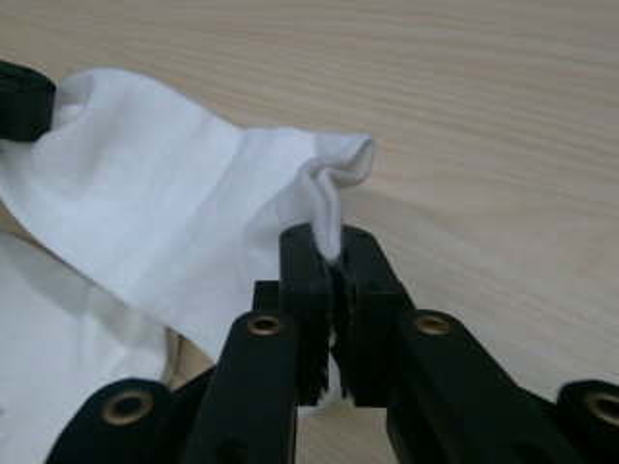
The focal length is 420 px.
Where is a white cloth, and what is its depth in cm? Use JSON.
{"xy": [159, 194], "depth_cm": 17.5}
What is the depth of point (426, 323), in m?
0.072
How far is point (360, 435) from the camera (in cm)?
13.7
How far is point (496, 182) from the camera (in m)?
0.177
